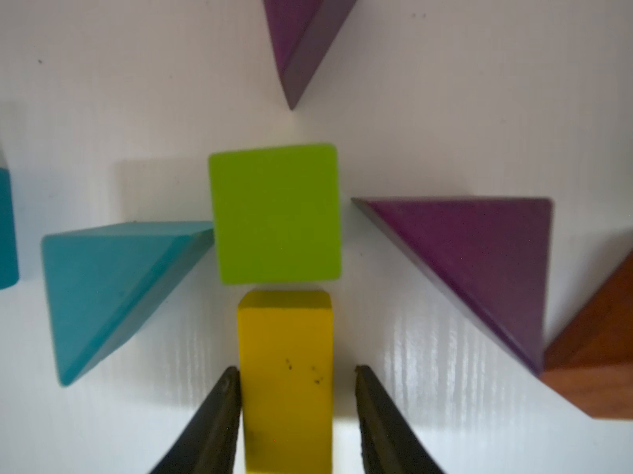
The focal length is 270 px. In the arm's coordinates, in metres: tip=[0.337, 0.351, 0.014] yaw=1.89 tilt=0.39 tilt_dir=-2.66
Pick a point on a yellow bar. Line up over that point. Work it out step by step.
Yellow bar: pixel (285, 340)
Spot straight below the gripper: (296, 383)
Gap right in the image ≈ -0.003 m
Gap up in the image ≈ 0.019 m
Image right, in the arm's axes = (cos(yaw), sin(yaw)) = (cos(1.89), sin(1.89)) = (-0.314, 0.949)
Image up, in the arm's axes = (-sin(yaw), cos(yaw)) = (-0.949, -0.314)
Move = gap right × image right + gap up × image up = -0.003 × (-0.314, 0.949) + 0.019 × (-0.949, -0.314) = (-0.017, -0.009) m
New position = tip + move = (0.337, 0.351) + (-0.017, -0.009) = (0.320, 0.342) m
Length of the move = √((-0.017)² + (-0.009)²) = 0.019 m
Lined up before moving (within 0.02 m)? 0.019 < 0.02, so yes
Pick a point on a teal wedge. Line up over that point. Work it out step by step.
Teal wedge: pixel (114, 287)
Spot straight below the gripper: (296, 383)
Gap right in the image ≈ -0.049 m
Gap up in the image ≈ 0.037 m
Image right, in the arm's axes = (cos(yaw), sin(yaw)) = (cos(1.89), sin(1.89)) = (-0.314, 0.949)
Image up, in the arm's axes = (-sin(yaw), cos(yaw)) = (-0.949, -0.314)
Move = gap right × image right + gap up × image up = -0.049 × (-0.314, 0.949) + 0.037 × (-0.949, -0.314) = (-0.020, -0.058) m
New position = tip + move = (0.337, 0.351) + (-0.020, -0.058) = (0.317, 0.293) m
Length of the move = √((-0.020)² + (-0.058)²) = 0.061 m
Lined up before moving (within 0.02 m)? 0.061 ≥ 0.02, so no
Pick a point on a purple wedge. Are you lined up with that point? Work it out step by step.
Purple wedge: pixel (463, 262)
Spot straight below the gripper: (296, 383)
Gap right in the image ≈ 0.043 m
Gap up in the image ≈ 0.046 m
Image right, in the arm's axes = (cos(yaw), sin(yaw)) = (cos(1.89), sin(1.89)) = (-0.314, 0.949)
Image up, in the arm's axes = (-sin(yaw), cos(yaw)) = (-0.949, -0.314)
Move = gap right × image right + gap up × image up = 0.043 × (-0.314, 0.949) + 0.046 × (-0.949, -0.314) = (-0.057, 0.026) m
New position = tip + move = (0.337, 0.351) + (-0.057, 0.026) = (0.280, 0.377) m
Length of the move = √((-0.057)² + 0.026²) = 0.063 m
Lined up (within 0.02 m)? 0.063 ≥ 0.02, so no
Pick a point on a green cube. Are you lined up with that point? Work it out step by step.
Green cube: pixel (274, 213)
Spot straight below the gripper: (296, 383)
Gap right in the image ≈ -0.004 m
Gap up in the image ≈ 0.057 m
Image right, in the arm's axes = (cos(yaw), sin(yaw)) = (cos(1.89), sin(1.89)) = (-0.314, 0.949)
Image up, in the arm's axes = (-sin(yaw), cos(yaw)) = (-0.949, -0.314)
Move = gap right × image right + gap up × image up = -0.004 × (-0.314, 0.949) + 0.057 × (-0.949, -0.314) = (-0.053, -0.022) m
New position = tip + move = (0.337, 0.351) + (-0.053, -0.022) = (0.284, 0.329) m
Length of the move = √((-0.053)² + (-0.022)²) = 0.057 m
Lined up (within 0.02 m)? 0.057 ≥ 0.02, so no
